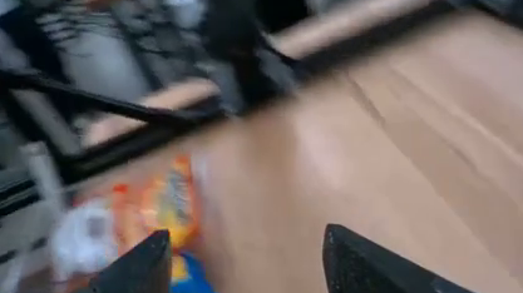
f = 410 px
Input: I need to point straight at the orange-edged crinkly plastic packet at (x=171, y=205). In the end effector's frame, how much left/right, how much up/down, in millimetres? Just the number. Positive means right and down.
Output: -49, 125
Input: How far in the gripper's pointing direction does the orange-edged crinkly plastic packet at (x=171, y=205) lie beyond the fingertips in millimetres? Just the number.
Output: 307
